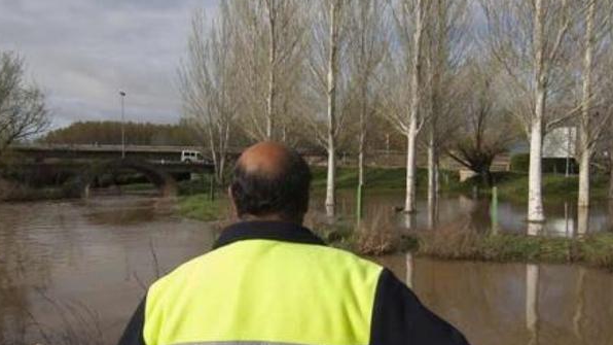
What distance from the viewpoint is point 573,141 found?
2694cm

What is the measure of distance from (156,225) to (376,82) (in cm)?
995

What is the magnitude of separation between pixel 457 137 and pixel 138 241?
70.5 ft

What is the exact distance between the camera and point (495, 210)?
1611 centimetres

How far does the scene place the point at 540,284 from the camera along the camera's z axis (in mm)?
11589

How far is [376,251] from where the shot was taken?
14.8 m

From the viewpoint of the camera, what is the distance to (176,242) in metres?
19.0

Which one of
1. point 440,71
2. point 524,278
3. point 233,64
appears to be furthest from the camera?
point 233,64

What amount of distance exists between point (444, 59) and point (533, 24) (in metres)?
5.07

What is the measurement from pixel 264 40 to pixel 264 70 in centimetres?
115

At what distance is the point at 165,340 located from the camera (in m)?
1.75

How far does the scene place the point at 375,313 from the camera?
1.58 meters

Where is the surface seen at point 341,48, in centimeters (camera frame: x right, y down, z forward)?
(130, -447, 2420)

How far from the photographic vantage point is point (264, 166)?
73.5 inches

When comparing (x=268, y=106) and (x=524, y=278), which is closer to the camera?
(x=524, y=278)

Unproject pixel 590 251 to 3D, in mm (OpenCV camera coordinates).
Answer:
(5822, 1618, 13229)

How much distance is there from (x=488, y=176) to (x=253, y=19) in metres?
20.0

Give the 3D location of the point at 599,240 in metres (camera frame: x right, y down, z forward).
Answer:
(6.32, 1.46, 13.95)

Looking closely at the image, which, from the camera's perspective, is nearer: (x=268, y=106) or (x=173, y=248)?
(x=173, y=248)

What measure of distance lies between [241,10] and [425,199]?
47.4 ft

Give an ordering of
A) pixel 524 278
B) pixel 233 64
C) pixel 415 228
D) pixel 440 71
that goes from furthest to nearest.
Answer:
pixel 233 64
pixel 440 71
pixel 415 228
pixel 524 278

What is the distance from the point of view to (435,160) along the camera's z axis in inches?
1015

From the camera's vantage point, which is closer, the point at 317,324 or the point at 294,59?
the point at 317,324
